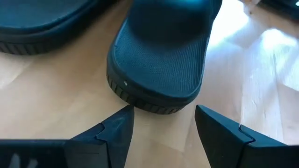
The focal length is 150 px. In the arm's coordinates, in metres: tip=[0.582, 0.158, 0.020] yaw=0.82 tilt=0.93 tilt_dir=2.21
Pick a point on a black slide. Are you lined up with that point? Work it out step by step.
Black slide: pixel (159, 65)
Spot straight below the gripper: (164, 111)
Offset right in the image ≈ -0.006 m
Offset up in the image ≈ 0.033 m
Image right, in the arm's axes = (cos(yaw), sin(yaw)) = (cos(0.82), sin(0.82)) = (0.682, 0.731)
Image up, in the arm's axes = (-sin(yaw), cos(yaw)) = (-0.731, 0.682)
Move = offset right * image right + offset up * image up = -0.006 * (0.682, 0.731) + 0.033 * (-0.731, 0.682) = (-0.028, 0.018) m
Goal = tip + move = (0.582, 0.158) + (-0.028, 0.018) = (0.554, 0.176) m
Distance to move = sqrt((-0.028)^2 + 0.018^2) = 0.033 m
Lined up (within 0.02 m)? 0.033 >= 0.02, so no
